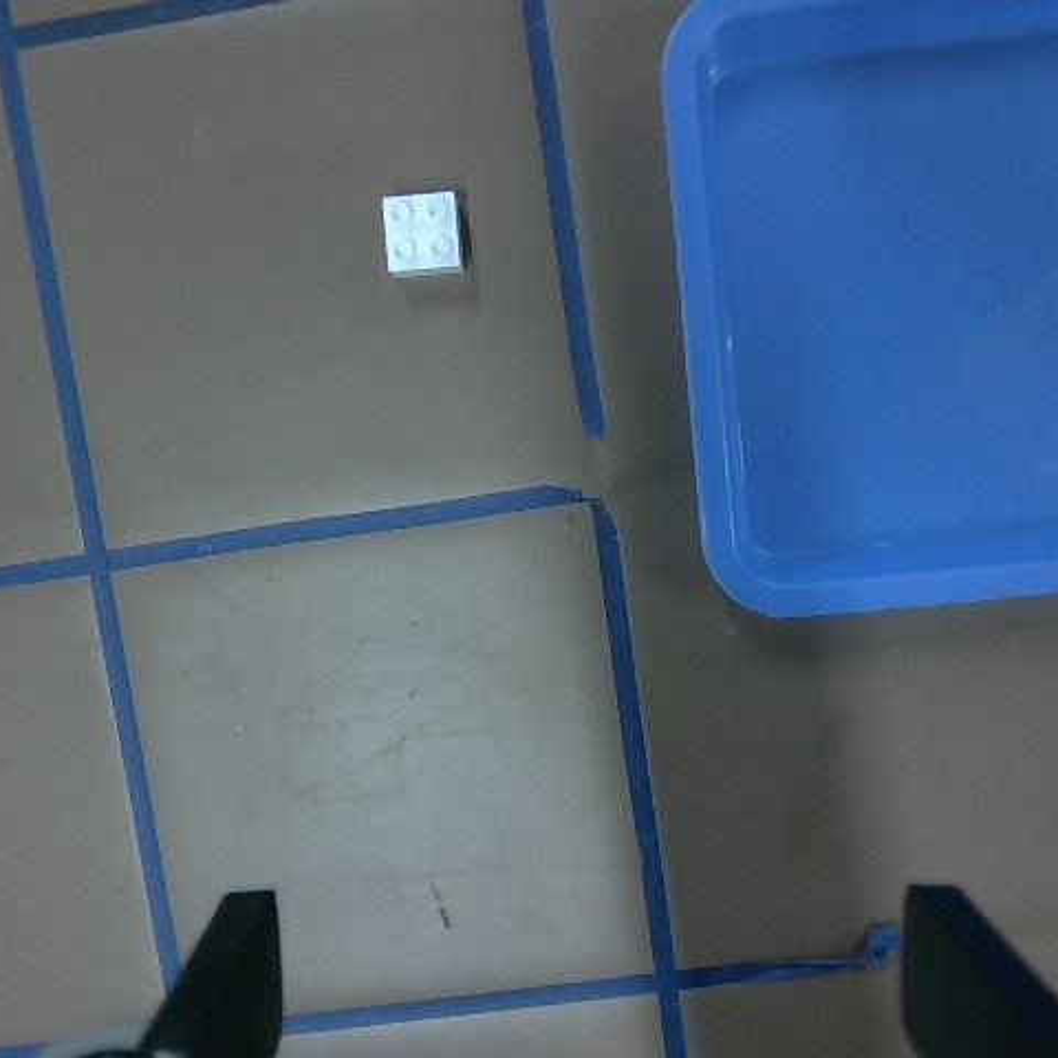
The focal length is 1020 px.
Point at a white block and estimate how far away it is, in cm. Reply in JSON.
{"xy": [419, 225], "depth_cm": 45.4}
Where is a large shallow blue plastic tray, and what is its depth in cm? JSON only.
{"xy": [944, 203], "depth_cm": 45.1}
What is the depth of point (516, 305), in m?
0.46
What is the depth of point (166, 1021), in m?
0.11
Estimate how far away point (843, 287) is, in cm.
45.6
